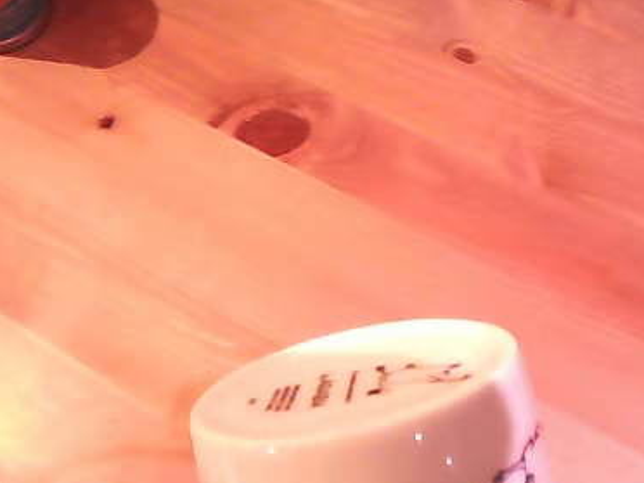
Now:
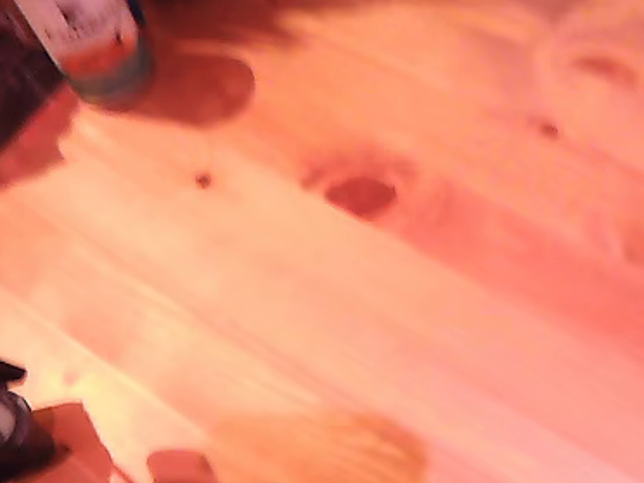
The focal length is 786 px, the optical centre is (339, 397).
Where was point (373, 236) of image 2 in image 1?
[286, 173]
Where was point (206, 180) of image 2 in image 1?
[110, 122]
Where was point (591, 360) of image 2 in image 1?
[512, 291]
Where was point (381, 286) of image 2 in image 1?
[297, 225]
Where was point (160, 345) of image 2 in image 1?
[67, 297]
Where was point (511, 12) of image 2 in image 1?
out of view
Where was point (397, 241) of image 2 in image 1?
[311, 177]
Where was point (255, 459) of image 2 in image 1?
[172, 410]
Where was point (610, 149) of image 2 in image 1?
[526, 73]
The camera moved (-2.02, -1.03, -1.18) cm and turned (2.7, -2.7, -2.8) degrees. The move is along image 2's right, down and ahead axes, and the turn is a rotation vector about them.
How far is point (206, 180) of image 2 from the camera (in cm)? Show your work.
Match in image 1: (110, 122)
Lens distortion: small
Corrected for the turn = (110, 122) rotated by (-2.7, 2.7, 2.8) degrees = (165, 156)
Parallax in x = 165 - 206 = -41 px
Pixels from centre = 165 - 339 = -174 px
Depth = (focal length · move right - pixels from centre · move ahead) / parallax = (786 · (-2.02) - (-174) · (-1.18)) / (-41) = (-1587.72 - 205.32) / (-41) = -1793.04 / (-41) = 43.7 cm
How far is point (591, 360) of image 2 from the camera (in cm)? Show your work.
Match in image 1: (512, 291)
Lens distortion: small
Corrected for the turn = (512, 291) rotated by (-2.7, 2.7, 2.8) degrees = (554, 337)
Parallax in x = 554 - 591 = -37 px
Pixels from centre = 554 - 339 = 215 px
Depth = (focal length · move right - pixels from centre · move ahead) / parallax = (786 · (-2.02) - 215 · (-1.18)) / (-37) = (-1587.72 - (-253.7)) / (-37) = -1334.02 / (-37) = 36.1 cm
